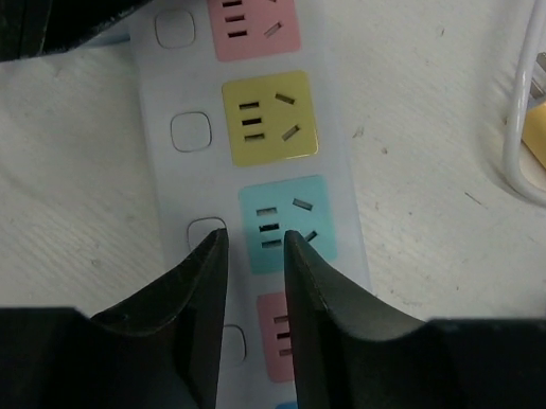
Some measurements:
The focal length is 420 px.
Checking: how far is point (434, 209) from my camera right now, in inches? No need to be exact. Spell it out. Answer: eight inches
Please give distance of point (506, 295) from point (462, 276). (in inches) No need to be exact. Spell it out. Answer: one inch
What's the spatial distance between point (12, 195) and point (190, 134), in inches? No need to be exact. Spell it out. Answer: four inches
